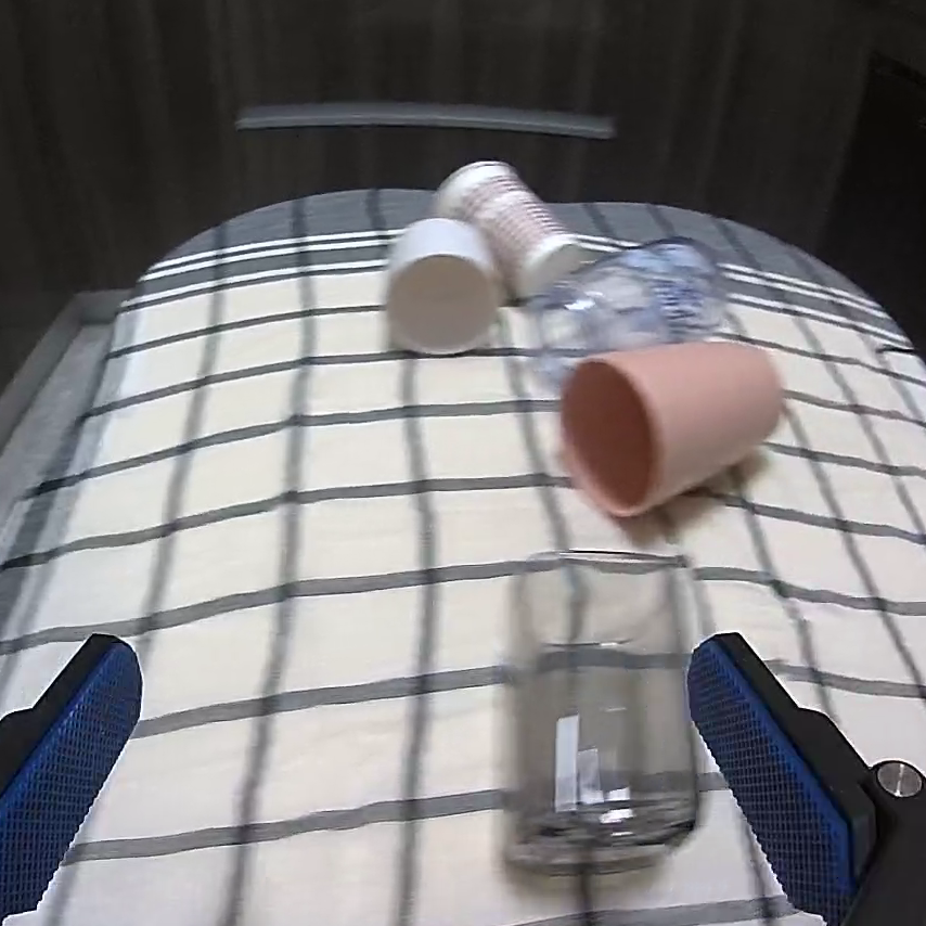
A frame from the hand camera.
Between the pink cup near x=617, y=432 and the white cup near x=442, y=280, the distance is 0.131 m.
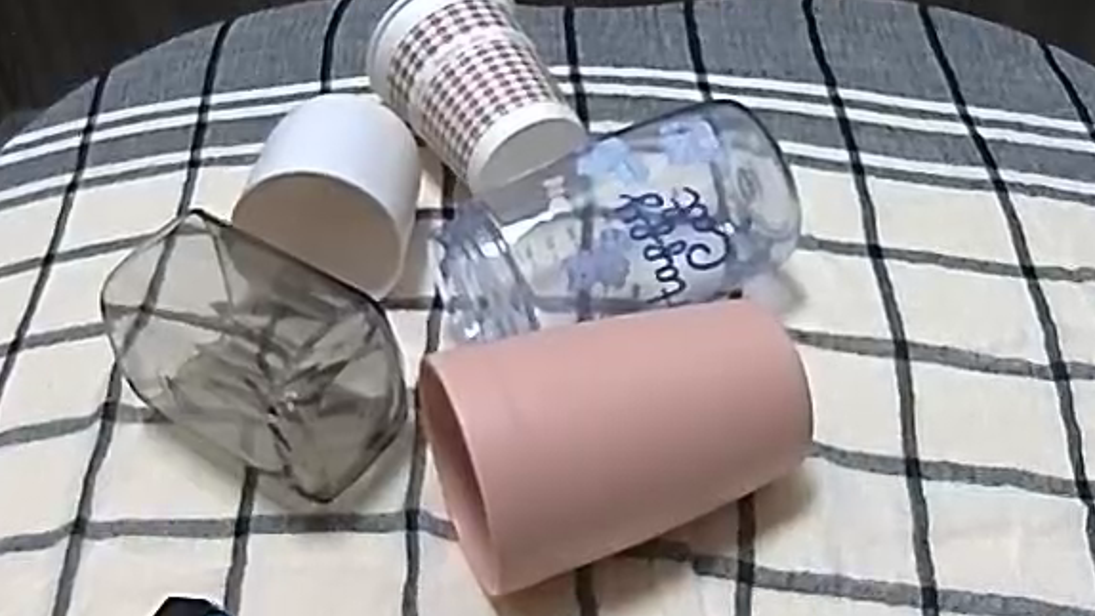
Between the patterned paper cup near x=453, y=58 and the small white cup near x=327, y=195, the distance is 0.094 m.
